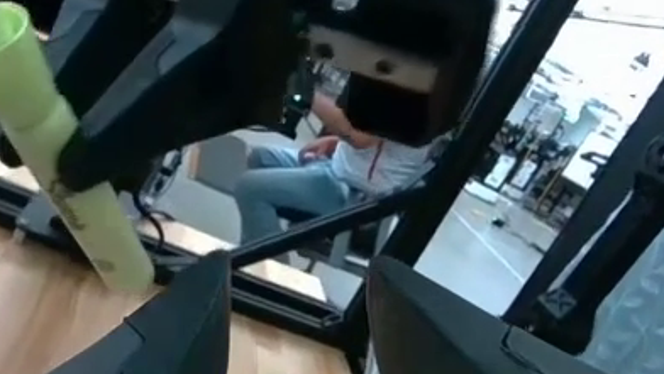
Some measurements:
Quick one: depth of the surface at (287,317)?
It's about 67.8 cm away.
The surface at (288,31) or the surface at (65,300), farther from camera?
The surface at (65,300).
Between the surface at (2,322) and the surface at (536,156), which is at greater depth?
The surface at (536,156), by depth.
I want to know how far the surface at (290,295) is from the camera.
About 71.8 cm from the camera.
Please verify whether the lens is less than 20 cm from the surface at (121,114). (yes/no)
yes
